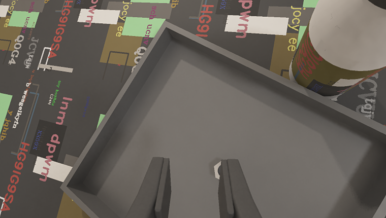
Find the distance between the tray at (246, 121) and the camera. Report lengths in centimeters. 20.1 centimeters
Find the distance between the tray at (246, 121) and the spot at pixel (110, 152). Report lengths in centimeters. 13.9 centimeters
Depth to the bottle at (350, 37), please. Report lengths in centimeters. 10.3 centimeters
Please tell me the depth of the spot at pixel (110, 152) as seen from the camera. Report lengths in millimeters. 230 millimeters
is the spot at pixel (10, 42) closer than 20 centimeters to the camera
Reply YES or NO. NO
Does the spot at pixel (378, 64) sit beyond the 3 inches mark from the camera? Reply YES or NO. YES
